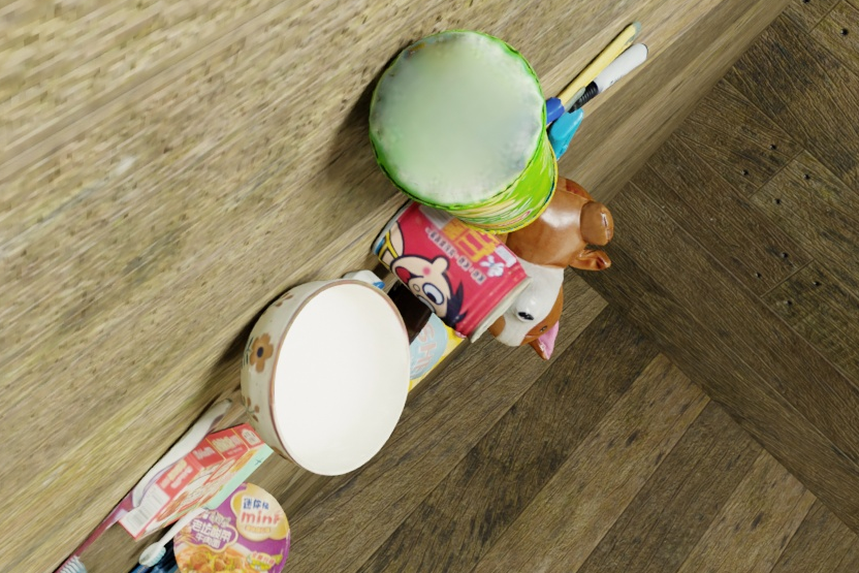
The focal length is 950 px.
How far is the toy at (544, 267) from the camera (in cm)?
100.2
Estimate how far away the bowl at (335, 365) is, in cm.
56.0
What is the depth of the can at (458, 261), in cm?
64.1
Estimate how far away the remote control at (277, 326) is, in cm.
66.2
